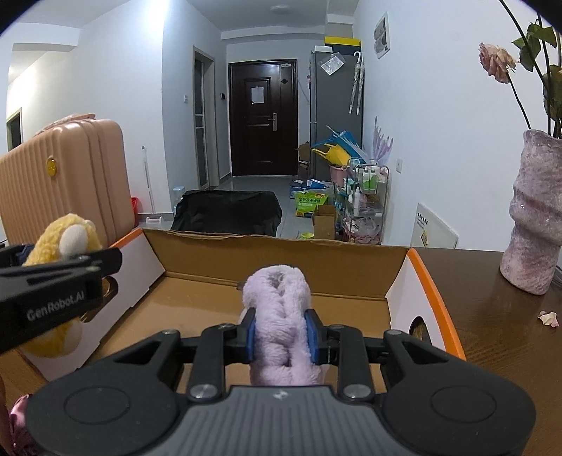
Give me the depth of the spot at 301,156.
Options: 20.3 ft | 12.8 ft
12.8 ft
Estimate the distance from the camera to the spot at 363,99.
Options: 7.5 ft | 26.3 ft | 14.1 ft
7.5 ft
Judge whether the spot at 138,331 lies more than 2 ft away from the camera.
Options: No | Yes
No
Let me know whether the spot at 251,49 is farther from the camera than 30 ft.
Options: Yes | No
No
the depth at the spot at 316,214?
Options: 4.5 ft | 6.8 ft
6.8 ft
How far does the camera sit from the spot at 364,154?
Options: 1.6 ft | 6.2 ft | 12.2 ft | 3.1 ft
6.2 ft
